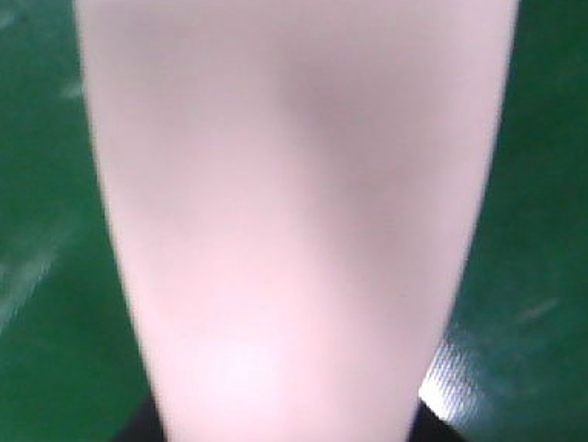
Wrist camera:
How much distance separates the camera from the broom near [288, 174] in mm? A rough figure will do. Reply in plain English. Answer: 73 millimeters or so.
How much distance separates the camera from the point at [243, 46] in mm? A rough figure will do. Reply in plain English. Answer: 69 millimeters or so.
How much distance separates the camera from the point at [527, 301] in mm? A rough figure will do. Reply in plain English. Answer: 153 millimeters or so.
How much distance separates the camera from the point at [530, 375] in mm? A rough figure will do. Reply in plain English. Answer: 160 millimeters or so.
